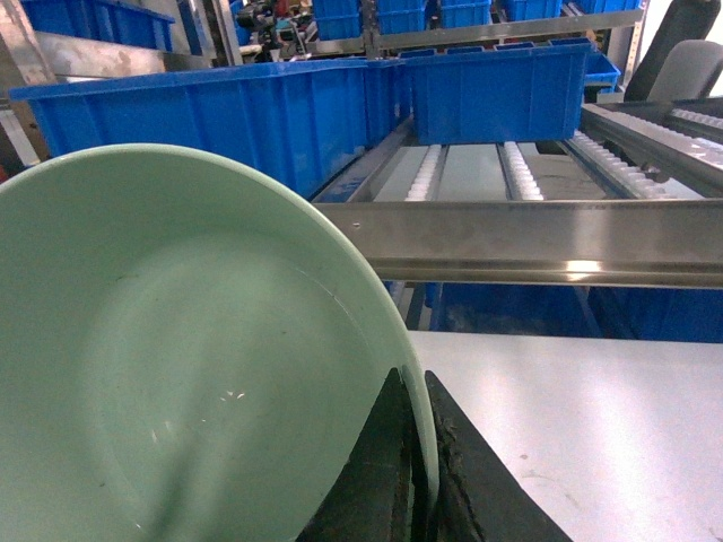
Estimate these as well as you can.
Range to point [436, 217]? It's 504 mm away.
the depth at point [246, 262]? About 119 mm from the camera.
Which one's nearer, the tabletop at [589, 419] or the green bowl at [191, 361]? The green bowl is closer to the camera.
Estimate how far from the lens point [514, 142] is. 896 mm, roughly.
Using depth, how far is the green bowl at [191, 361] from point [693, 153]? The distance is about 877 mm.
Tell me: point [693, 153] or point [228, 433], which is nearer the camera? Point [228, 433] is closer.
How far do you reckon point [626, 474] is from the tabletop at [589, 419]? 64 mm or so.
